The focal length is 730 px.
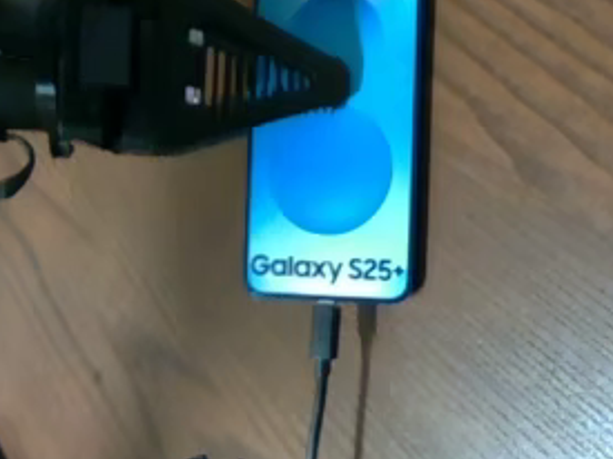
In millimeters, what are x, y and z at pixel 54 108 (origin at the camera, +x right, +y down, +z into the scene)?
(-86, -43, 277)

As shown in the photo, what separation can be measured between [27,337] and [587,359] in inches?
16.93

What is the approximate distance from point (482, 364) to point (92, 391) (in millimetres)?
297

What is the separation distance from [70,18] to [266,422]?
203 millimetres

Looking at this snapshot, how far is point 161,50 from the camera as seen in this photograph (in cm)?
27.3

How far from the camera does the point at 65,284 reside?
0.518 meters

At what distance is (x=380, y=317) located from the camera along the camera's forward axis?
0.312 metres

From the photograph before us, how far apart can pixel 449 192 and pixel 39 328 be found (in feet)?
1.176

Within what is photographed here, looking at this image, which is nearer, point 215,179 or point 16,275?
point 215,179

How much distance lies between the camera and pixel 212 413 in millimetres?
397

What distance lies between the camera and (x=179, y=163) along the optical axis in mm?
426

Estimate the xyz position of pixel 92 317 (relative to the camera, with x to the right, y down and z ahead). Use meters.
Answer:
(-0.130, 0.056, 0.491)

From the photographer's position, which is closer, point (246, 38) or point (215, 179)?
point (246, 38)

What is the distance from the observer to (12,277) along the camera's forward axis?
1.895 feet

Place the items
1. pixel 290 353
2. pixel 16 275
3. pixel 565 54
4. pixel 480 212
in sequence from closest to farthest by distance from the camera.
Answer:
1. pixel 565 54
2. pixel 480 212
3. pixel 290 353
4. pixel 16 275

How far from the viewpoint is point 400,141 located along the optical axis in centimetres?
29.2

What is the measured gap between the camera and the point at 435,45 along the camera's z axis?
29.5 centimetres

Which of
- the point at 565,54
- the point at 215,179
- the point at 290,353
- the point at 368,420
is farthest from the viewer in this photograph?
the point at 215,179

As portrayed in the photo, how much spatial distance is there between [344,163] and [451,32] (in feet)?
0.227

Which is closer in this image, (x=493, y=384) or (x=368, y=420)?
(x=493, y=384)

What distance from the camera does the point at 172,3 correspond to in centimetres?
27.2

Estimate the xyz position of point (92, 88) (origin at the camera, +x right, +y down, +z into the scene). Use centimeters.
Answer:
(-7.0, -4.8, 26.4)

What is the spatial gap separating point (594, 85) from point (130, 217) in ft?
0.989
